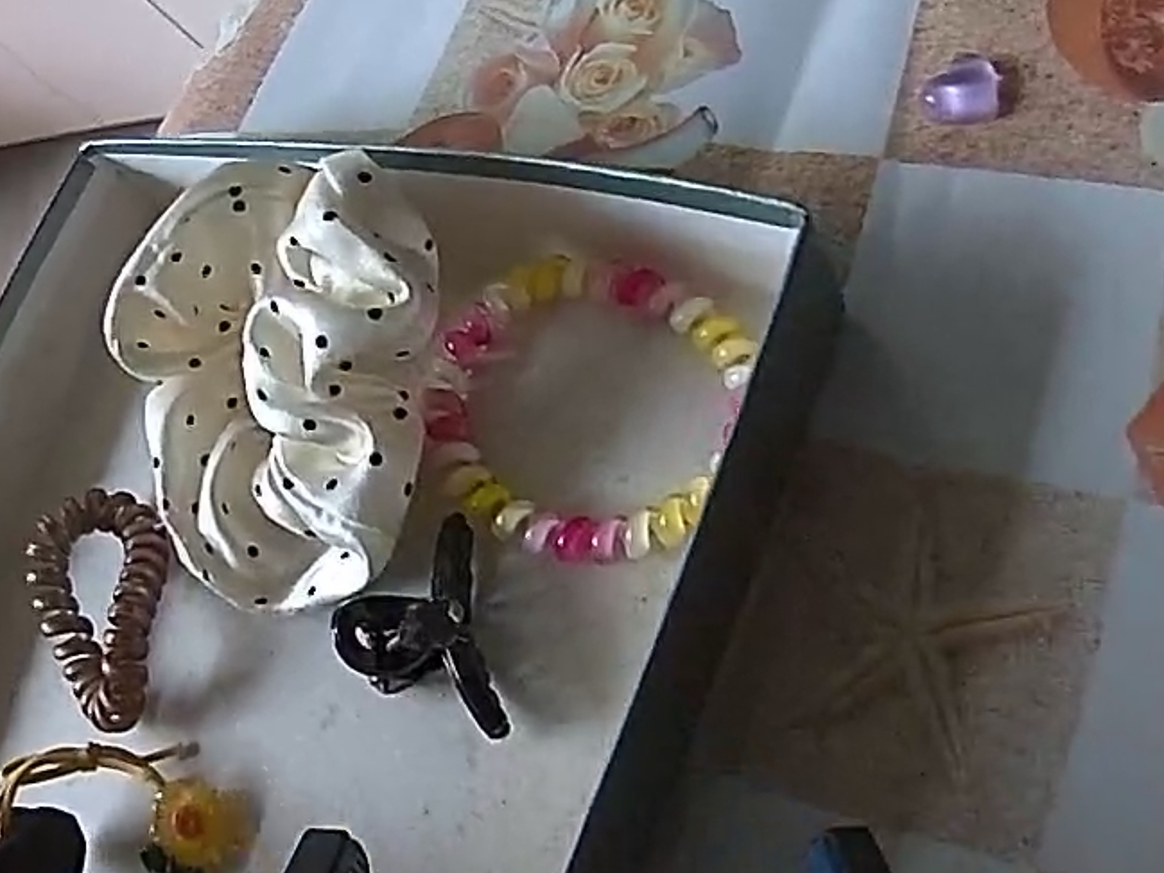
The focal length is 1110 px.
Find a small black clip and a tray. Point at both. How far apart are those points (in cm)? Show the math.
Small black clip: at (395, 640), depth ≈ 20.6 cm
Tray: at (504, 850), depth ≈ 20.5 cm
Difference in the image plane ≈ 4.5 cm
Depth difference = 20.6 - 20.5 = 0.1 cm
Straight-line distance = sqrt(difference in the image plane^2 + depth difference^2) = sqrt(4.5^2 + 0.1^2) = 4.5 cm
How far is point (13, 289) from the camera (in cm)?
26.7
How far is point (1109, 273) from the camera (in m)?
0.190
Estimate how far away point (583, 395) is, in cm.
22.3
